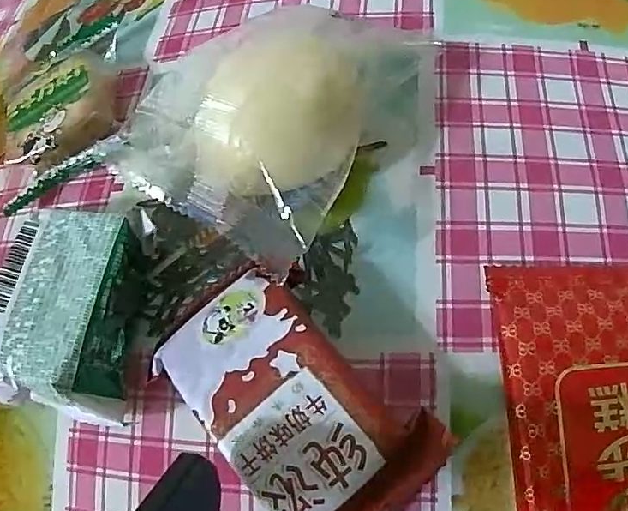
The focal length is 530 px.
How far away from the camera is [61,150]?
193 mm

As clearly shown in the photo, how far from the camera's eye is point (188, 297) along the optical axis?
172mm

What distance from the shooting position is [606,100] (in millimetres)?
174

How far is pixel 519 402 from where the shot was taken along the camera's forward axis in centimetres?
12.8

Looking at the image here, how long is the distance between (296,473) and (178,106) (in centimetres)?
10.6

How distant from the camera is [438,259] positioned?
16.0cm

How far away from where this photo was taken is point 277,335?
0.437 feet

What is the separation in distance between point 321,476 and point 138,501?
0.070m

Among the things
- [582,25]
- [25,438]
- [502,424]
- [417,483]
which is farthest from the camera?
[582,25]

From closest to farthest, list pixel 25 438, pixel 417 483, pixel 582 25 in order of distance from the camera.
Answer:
1. pixel 417 483
2. pixel 25 438
3. pixel 582 25

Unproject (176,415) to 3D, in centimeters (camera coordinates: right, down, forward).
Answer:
(-4.5, 4.8, 15.7)

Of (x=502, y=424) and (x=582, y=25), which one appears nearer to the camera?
(x=502, y=424)

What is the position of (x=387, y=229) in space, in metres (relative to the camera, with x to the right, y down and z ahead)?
(0.023, -0.008, 0.168)

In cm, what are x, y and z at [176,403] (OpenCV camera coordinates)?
(-4.5, 4.5, 15.8)

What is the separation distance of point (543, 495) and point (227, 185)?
119 mm

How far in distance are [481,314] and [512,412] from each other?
1.31 inches

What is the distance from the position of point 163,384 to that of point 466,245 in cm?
10.6

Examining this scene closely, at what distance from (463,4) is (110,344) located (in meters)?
0.186

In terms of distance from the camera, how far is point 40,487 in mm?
156

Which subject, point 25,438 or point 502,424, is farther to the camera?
point 25,438

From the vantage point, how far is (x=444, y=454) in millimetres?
116

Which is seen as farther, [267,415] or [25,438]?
[25,438]

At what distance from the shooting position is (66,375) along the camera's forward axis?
139 millimetres
